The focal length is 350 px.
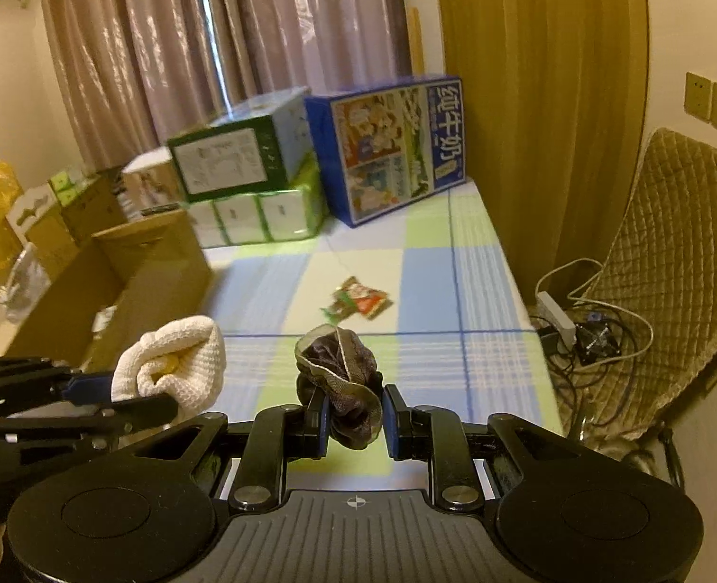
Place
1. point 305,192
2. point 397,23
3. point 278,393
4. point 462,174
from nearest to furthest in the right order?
point 278,393 → point 305,192 → point 462,174 → point 397,23

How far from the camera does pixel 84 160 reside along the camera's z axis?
59.25 inches

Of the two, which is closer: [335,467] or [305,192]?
[335,467]

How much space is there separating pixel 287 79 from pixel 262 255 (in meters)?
1.139

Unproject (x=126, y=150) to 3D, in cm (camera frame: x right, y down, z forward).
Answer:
(-125.7, -78.6, 152.8)

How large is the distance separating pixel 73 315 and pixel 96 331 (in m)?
0.052

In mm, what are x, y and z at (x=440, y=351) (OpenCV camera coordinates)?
(92, 66, 385)

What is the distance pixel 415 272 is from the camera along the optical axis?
0.495 m

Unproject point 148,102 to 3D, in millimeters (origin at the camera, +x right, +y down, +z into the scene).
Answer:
(-1017, -934, 1329)

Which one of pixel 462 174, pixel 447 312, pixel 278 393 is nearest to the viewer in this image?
pixel 278 393

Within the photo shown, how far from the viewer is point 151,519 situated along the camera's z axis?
0.139 ft

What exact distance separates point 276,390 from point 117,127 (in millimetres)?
1889

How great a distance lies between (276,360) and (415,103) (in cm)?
46.2

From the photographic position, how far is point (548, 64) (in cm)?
54.3

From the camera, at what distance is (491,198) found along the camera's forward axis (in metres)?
0.759

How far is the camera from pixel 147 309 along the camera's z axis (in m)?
0.366

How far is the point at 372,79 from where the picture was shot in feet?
4.338

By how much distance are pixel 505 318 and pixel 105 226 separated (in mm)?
1534

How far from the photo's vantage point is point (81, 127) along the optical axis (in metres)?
1.394

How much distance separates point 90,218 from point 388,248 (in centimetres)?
128.4

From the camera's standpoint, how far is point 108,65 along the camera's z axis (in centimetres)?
117.6

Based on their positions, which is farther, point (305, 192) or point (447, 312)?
point (305, 192)
